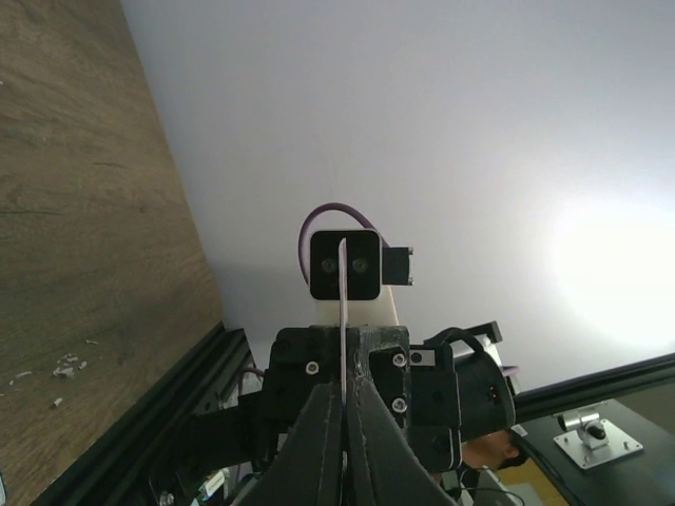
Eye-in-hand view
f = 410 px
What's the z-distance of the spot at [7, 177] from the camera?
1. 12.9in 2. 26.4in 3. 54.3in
1.
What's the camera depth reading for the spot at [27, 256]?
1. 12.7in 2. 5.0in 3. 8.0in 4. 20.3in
1.
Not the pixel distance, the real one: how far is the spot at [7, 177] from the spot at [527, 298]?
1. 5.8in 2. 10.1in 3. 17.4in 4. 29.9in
4.
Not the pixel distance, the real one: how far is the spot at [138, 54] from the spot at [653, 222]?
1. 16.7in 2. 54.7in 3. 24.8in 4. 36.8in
4.
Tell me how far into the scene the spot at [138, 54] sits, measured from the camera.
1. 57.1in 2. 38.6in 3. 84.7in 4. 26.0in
4.
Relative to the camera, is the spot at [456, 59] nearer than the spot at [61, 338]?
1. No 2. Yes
1.
